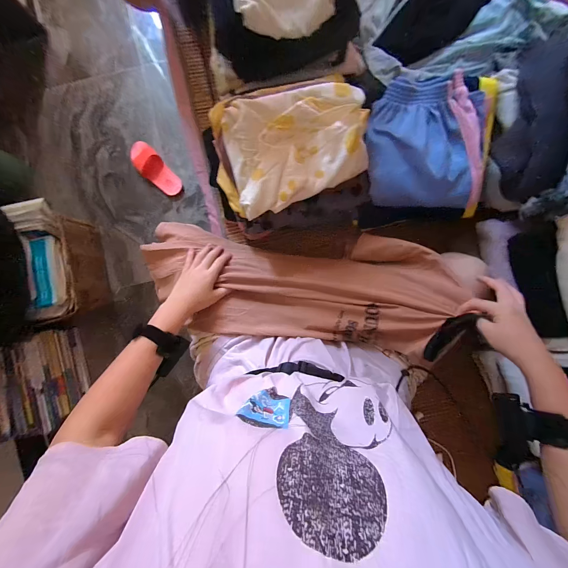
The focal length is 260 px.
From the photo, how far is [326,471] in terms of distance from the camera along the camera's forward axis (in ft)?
0.66

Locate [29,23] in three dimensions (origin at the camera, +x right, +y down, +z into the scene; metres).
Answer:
(-0.916, -0.936, 0.919)

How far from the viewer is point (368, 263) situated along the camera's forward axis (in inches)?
21.11

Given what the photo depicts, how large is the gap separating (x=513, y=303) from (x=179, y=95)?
0.82 metres

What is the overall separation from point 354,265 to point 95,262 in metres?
0.92

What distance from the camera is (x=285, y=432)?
0.762 ft

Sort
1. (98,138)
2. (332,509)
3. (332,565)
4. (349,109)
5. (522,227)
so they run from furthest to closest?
(98,138) > (522,227) > (349,109) > (332,509) > (332,565)

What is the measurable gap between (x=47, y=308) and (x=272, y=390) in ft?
2.79

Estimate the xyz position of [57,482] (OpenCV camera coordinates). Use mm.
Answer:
(-188, 164, 212)

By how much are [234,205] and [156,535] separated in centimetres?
44.0

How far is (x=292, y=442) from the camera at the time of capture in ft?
0.73

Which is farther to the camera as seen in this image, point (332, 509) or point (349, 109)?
point (349, 109)

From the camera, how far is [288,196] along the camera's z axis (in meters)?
0.42

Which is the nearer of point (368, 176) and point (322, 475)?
point (322, 475)

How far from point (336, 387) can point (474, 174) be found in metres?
0.45

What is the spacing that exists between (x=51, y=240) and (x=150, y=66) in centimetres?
72.3

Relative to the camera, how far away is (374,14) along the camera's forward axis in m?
0.56

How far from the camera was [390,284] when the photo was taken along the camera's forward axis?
1.654 feet

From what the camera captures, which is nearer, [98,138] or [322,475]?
[322,475]

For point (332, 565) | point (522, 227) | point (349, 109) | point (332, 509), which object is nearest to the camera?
point (332, 565)

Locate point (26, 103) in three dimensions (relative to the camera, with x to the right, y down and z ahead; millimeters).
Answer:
(-941, -659, 936)

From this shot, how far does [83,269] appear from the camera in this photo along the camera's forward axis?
0.89 meters

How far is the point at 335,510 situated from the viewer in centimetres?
17.8
